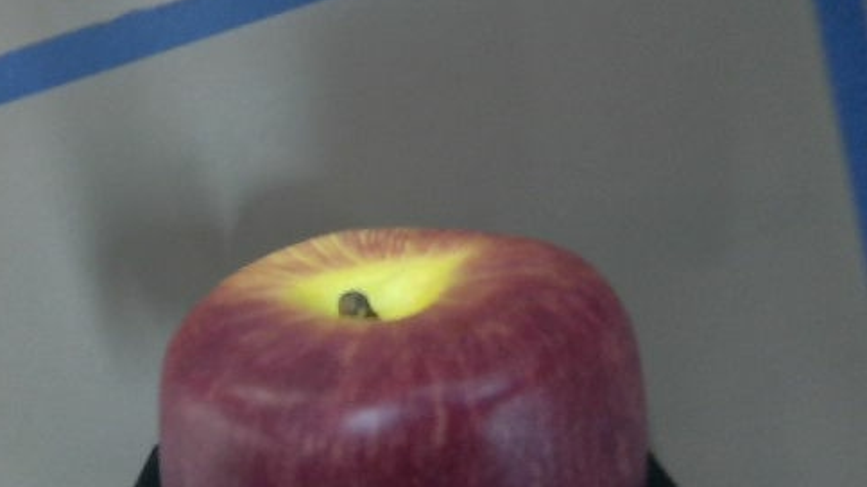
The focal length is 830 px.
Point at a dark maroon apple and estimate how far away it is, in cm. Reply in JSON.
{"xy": [405, 414], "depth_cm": 12.6}
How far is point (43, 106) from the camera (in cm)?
18.3
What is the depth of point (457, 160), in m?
0.184
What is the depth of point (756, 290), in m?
0.187
